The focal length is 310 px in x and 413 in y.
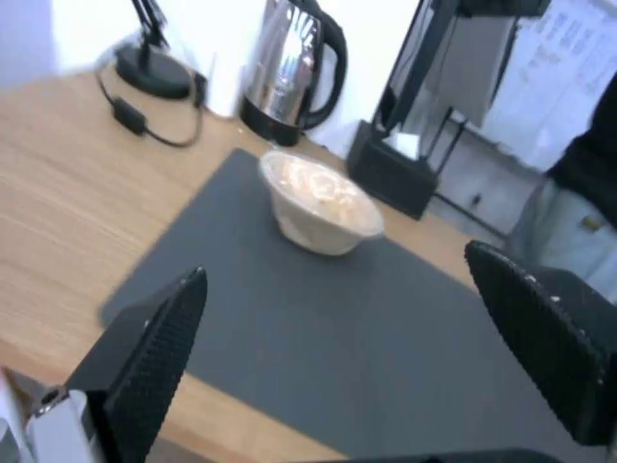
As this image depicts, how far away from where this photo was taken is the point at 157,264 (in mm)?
327

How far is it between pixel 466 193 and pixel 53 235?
9.796 feet

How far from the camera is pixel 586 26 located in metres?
2.13

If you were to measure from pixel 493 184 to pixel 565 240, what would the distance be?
5.825ft

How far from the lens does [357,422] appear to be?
319 millimetres

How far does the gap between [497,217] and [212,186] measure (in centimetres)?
293.2

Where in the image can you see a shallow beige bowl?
(318, 202)

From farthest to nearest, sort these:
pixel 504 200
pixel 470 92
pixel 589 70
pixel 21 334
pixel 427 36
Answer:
pixel 504 200 → pixel 589 70 → pixel 470 92 → pixel 427 36 → pixel 21 334

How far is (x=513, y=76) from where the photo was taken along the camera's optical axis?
234.5 cm

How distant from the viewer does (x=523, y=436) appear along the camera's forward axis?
1.428ft

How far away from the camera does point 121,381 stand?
0.228 ft

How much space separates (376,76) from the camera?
2.480ft

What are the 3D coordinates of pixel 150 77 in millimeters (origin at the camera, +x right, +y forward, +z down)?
(-290, 571, -221)

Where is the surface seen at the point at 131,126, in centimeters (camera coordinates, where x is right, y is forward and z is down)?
(-26.3, 46.2, -12.4)

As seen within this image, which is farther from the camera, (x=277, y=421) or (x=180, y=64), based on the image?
(x=180, y=64)

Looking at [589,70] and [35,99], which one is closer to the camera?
[35,99]

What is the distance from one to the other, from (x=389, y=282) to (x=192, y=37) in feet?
2.12

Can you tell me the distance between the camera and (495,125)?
249.1cm
